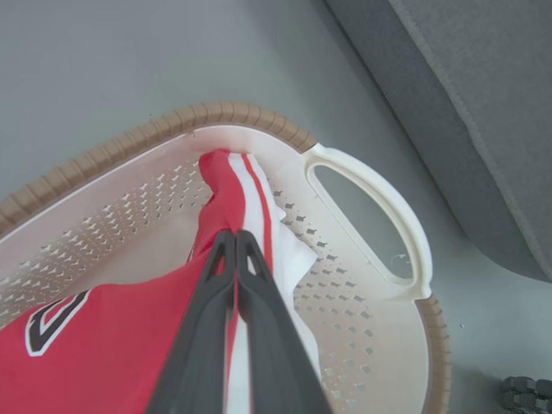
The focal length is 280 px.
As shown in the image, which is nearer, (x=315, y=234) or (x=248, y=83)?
(x=315, y=234)

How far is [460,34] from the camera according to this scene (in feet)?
0.847

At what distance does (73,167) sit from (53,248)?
0.067m

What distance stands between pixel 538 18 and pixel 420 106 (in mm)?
120

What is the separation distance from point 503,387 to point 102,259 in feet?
1.787

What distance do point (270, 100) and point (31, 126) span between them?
25.2cm

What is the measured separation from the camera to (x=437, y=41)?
0.899ft

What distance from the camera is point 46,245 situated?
13.1 cm

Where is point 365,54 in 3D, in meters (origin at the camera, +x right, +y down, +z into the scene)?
(0.108, -0.185, 0.348)

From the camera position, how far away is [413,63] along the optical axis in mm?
303

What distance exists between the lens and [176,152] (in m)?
0.144

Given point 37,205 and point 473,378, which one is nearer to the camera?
point 37,205

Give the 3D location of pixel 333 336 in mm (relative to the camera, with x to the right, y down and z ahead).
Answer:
(43, 100, 224)

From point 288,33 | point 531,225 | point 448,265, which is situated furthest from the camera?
point 448,265

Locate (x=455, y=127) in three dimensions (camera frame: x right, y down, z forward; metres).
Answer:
(0.183, -0.082, 0.307)

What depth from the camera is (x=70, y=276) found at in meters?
0.193

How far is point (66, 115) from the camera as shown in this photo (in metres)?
0.234

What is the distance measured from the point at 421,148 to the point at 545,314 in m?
0.436

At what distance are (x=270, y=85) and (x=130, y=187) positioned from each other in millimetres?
257

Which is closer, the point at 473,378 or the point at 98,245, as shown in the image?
the point at 98,245

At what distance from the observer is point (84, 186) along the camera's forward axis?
112mm

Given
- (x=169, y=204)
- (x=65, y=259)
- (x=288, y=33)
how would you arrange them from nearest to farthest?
(x=65, y=259) → (x=169, y=204) → (x=288, y=33)

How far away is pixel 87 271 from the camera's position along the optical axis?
0.211 meters
